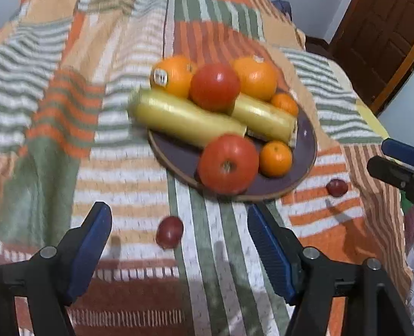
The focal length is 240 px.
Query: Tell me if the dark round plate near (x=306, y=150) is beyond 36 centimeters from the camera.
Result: nope
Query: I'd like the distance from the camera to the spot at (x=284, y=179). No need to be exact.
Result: 22 centimeters
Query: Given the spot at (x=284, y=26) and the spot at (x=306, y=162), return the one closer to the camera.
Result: the spot at (x=306, y=162)
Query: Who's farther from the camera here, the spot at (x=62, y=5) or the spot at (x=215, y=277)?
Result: the spot at (x=62, y=5)
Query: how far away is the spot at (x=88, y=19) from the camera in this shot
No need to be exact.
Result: 31 centimeters
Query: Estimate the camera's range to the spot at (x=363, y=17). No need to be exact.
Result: 136 centimeters
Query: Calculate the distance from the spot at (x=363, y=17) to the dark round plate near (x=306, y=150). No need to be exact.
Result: 208 centimeters
